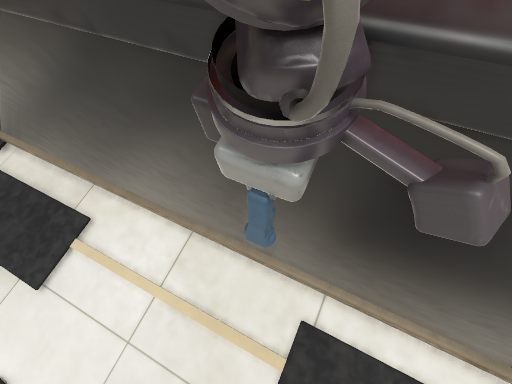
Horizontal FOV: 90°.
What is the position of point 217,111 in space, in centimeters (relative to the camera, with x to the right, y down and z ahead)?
(-1.6, -3.4, 10.7)

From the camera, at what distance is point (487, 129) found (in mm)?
130

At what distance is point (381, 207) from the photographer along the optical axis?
0.928 ft

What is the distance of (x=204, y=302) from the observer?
0.98m

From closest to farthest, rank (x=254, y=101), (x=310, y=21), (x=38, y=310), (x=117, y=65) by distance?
(x=310, y=21) < (x=254, y=101) < (x=117, y=65) < (x=38, y=310)

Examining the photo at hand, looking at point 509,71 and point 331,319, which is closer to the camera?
point 509,71

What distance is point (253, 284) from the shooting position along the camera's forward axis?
0.99m

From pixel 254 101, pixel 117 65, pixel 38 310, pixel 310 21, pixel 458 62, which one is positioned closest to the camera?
pixel 310 21

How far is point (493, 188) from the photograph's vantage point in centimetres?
8.3

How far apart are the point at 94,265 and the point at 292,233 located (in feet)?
3.22

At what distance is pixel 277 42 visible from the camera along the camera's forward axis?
2.68 inches

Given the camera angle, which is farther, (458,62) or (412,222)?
(412,222)

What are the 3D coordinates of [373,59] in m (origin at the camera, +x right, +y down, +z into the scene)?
(0.058, -0.065, 0.125)

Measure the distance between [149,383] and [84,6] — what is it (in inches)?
43.33

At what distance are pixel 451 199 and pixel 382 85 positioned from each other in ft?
0.25

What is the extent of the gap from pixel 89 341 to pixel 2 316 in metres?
0.42

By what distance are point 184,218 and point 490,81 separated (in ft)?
3.33

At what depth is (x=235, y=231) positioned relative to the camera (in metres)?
0.81

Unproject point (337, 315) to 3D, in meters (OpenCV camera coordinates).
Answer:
(0.294, 0.445, 0.917)

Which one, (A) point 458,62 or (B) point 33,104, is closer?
(A) point 458,62

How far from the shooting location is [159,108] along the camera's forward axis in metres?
0.32

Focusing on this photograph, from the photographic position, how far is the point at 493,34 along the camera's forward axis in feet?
0.34

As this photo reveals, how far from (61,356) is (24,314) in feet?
0.85
